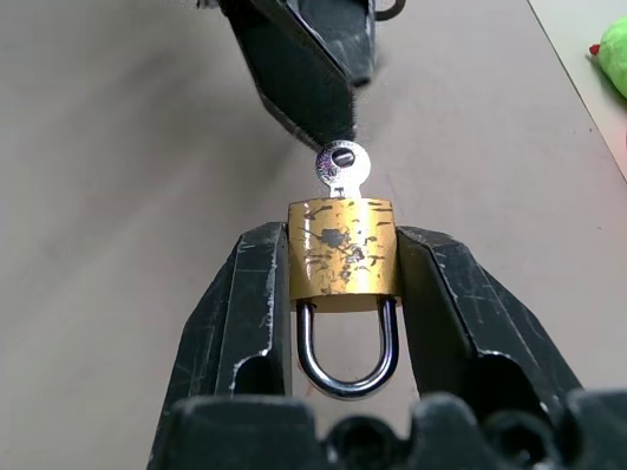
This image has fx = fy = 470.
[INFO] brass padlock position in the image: (343, 254)
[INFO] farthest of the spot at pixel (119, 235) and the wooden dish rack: No wooden dish rack in this image.
